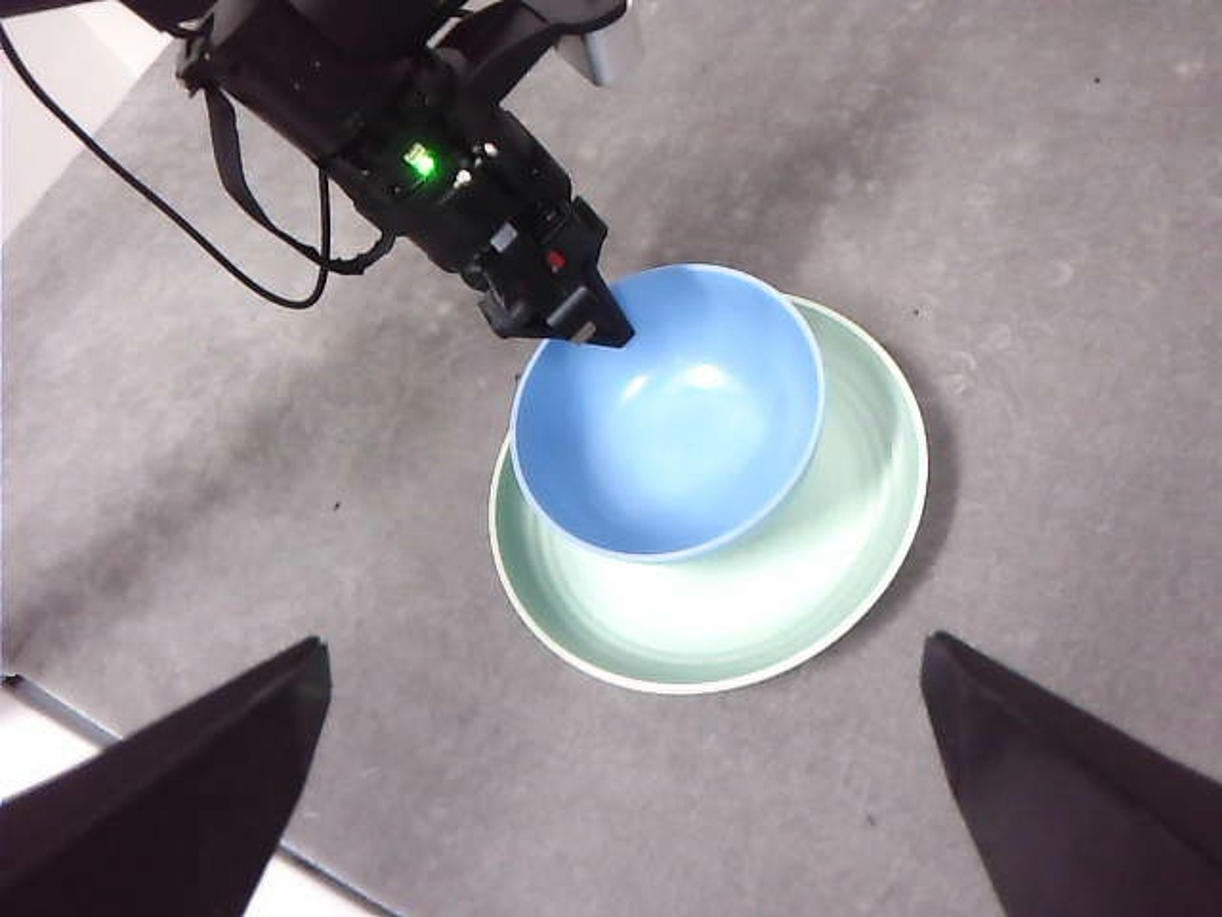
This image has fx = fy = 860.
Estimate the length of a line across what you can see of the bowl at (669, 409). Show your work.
Real size ≈ 13.8 cm
Edge pixels: (549, 520), (797, 310)
Size in the image = sqrt((797 - 549)^2 + (520 - 310)^2) = 325 px
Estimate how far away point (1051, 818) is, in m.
0.09
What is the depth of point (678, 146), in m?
0.52
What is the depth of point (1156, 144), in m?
0.41
